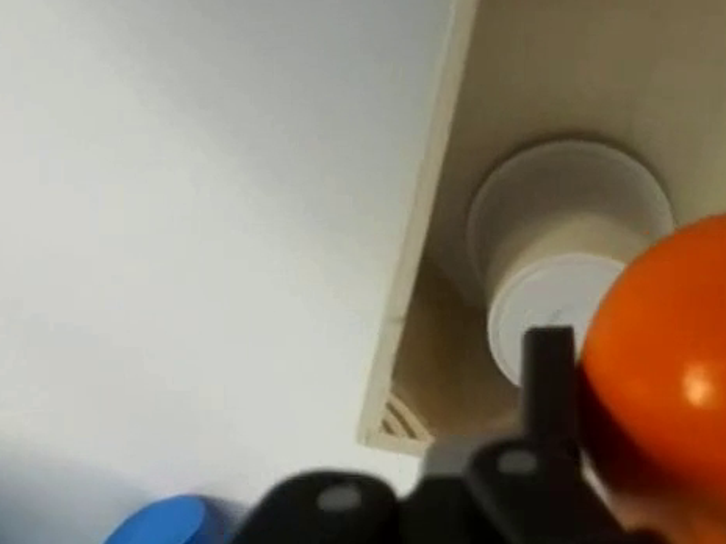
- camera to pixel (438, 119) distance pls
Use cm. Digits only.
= 19.8
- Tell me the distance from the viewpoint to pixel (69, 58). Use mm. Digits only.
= 272
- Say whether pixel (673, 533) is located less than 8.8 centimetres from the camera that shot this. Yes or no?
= no
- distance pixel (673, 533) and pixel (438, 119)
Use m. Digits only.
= 0.088
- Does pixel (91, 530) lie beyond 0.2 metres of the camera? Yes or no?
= yes
